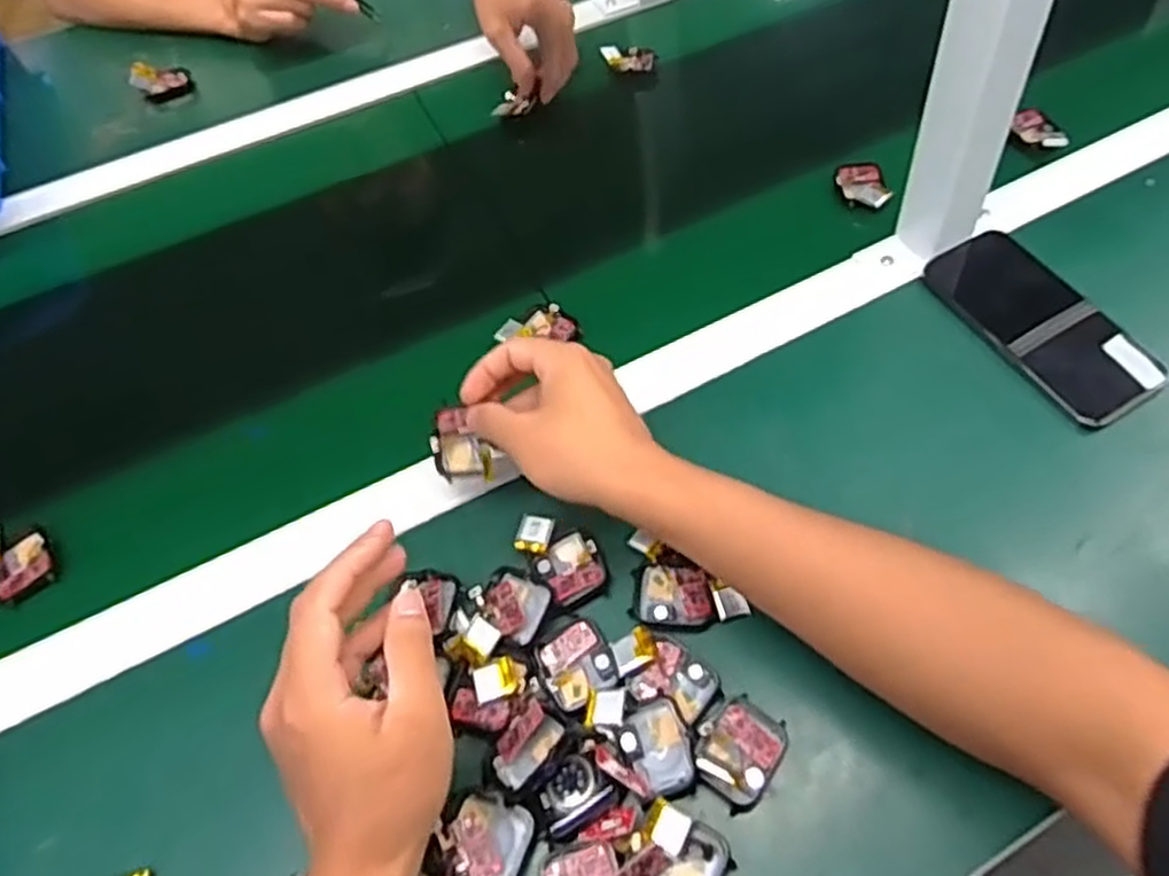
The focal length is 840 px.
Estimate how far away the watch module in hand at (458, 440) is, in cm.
49.1
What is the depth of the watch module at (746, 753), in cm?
42.6
